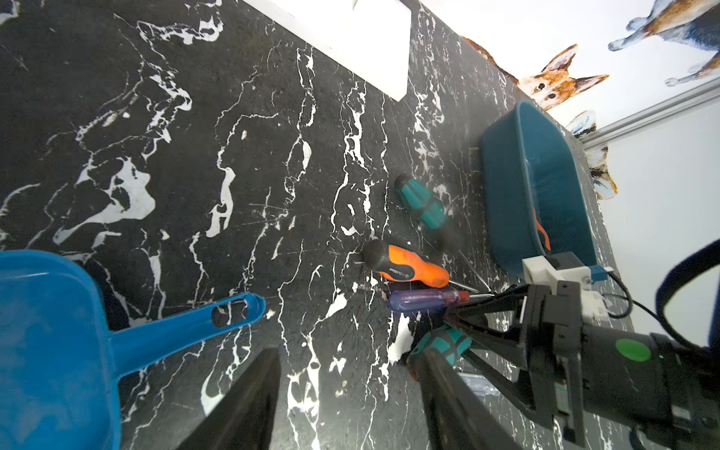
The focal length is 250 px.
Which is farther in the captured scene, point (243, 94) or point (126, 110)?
point (243, 94)

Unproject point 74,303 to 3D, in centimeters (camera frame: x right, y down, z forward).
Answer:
(-14.7, 4.1, 13.3)

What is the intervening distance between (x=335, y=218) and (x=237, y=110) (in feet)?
0.39

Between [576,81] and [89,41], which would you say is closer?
[89,41]

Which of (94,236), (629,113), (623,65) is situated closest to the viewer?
(94,236)

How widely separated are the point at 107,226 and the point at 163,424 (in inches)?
4.38

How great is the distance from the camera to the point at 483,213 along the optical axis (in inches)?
13.99

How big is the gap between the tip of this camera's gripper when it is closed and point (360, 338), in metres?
0.13

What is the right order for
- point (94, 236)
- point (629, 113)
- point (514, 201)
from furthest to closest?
point (629, 113), point (514, 201), point (94, 236)

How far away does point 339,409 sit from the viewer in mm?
191

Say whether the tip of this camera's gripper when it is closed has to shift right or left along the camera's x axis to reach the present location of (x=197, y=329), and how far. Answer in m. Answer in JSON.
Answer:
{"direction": "left", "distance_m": 0.089}

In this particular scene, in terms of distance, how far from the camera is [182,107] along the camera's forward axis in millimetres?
187

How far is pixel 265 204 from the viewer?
0.20 m

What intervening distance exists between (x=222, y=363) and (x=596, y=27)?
2.436 ft

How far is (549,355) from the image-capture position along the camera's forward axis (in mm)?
188

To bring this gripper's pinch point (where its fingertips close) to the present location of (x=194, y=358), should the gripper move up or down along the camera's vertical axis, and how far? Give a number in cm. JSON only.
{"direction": "down", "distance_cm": 2.9}

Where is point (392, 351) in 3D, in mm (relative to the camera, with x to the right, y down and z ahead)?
(37, 111, 227)

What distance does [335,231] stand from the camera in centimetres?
22.8

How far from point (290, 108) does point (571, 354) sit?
0.28 metres

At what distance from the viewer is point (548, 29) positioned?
471 millimetres

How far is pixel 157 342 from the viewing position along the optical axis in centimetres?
13.3

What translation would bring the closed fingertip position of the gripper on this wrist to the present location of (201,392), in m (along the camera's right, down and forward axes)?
(-0.091, 0.047, 0.057)

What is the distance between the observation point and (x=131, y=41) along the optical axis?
180 millimetres

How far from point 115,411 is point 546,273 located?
0.35 metres

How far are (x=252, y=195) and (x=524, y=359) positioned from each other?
243 millimetres

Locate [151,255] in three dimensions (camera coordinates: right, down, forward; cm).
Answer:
(-12.5, 2.0, 15.6)
